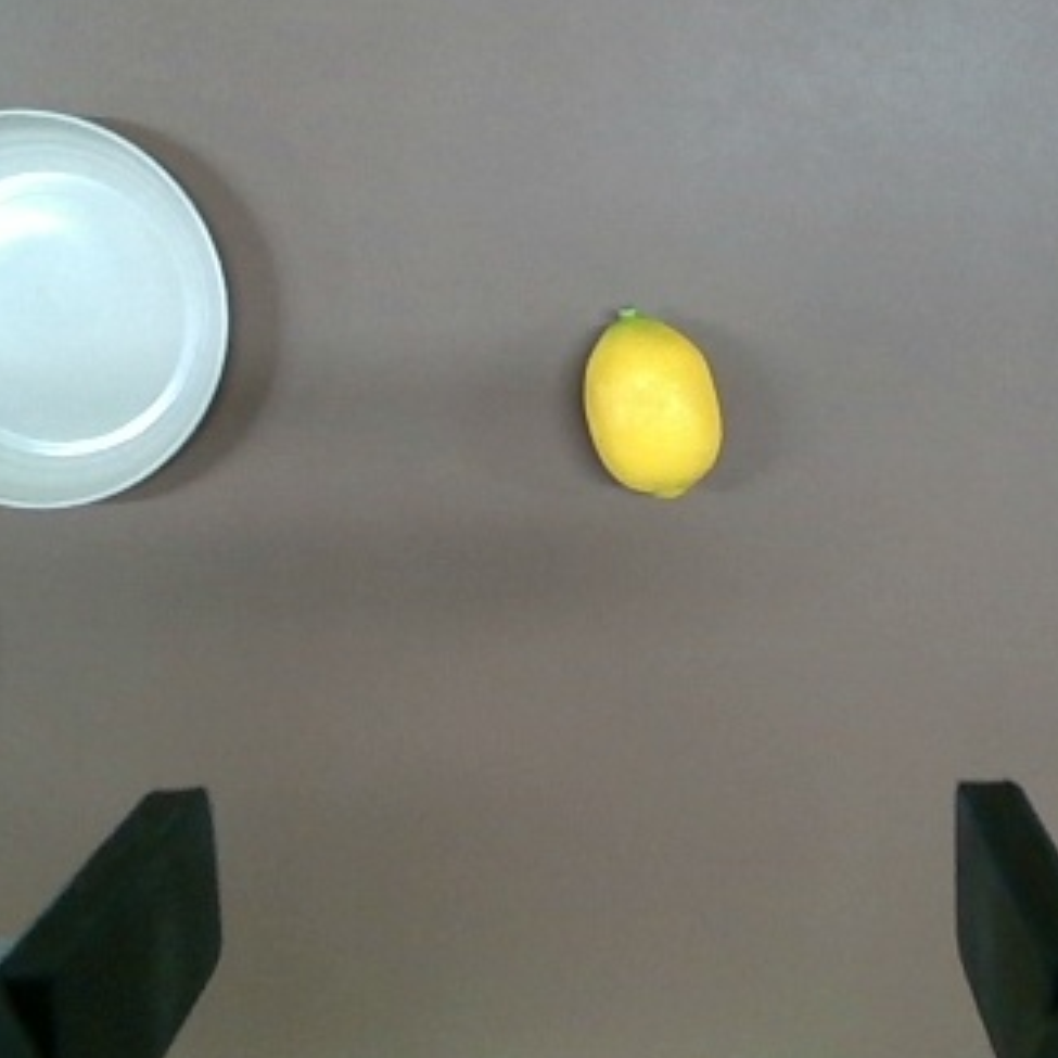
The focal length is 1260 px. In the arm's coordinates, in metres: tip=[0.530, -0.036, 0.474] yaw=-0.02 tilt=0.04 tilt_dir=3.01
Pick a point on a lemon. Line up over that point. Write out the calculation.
Lemon: pixel (652, 405)
Going straight down, the gripper lands at: (672, 370)
Gap right in the picture: about -0.010 m
Gap up in the picture: about -0.016 m
Picture right, in the arm's axes = (cos(yaw), sin(yaw)) = (cos(-0.02), sin(-0.02)) = (1.000, -0.020)
Picture up, in the arm's axes = (-sin(yaw), cos(yaw)) = (0.020, 1.000)
Move = gap right * picture right + gap up * picture up = -0.010 * (1.000, -0.020) + (-0.016) * (0.020, 1.000) = (-0.010, -0.016) m
Goal = tip + move = (0.530, -0.036) + (-0.010, -0.016) = (0.520, -0.052) m
Distance to move = sqrt((-0.010)^2 + (-0.016)^2) = 0.019 m
Lined up before the move (within 0.02 m)? 0.019 < 0.02, so yes
